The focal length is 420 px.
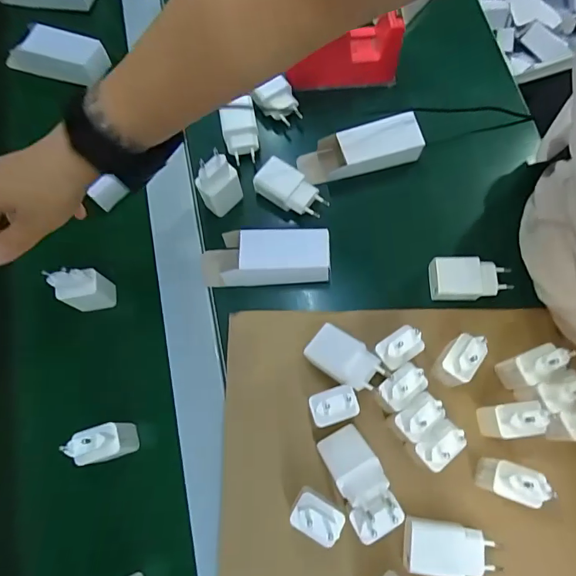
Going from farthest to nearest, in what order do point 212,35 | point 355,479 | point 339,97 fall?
point 339,97 > point 355,479 > point 212,35

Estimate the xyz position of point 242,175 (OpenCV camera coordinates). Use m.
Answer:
(-0.050, -0.124, 0.473)

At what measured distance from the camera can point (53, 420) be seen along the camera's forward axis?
44.5 cm

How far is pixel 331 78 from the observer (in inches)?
19.58

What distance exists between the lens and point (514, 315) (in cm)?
42.9

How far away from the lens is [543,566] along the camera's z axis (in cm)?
33.5

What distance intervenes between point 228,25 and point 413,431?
317mm

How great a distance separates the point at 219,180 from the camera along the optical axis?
42.3 cm

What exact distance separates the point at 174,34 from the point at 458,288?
1.037ft

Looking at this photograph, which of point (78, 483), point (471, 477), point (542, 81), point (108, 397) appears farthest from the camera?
point (542, 81)

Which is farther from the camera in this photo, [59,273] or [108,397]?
[108,397]

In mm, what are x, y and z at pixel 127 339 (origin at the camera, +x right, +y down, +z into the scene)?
(-183, 61, 485)

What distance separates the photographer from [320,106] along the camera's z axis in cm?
51.6

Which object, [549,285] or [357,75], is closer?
[549,285]

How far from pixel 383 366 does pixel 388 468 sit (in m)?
0.10

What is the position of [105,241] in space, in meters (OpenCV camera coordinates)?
(-0.209, -0.053, 0.491)

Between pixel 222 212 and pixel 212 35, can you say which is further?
pixel 222 212

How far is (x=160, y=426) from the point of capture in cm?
46.8

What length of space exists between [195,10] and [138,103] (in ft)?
0.24

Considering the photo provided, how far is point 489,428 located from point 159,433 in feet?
1.12

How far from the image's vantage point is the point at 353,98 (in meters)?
0.52

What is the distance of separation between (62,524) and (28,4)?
656 mm

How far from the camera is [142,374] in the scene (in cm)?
48.1
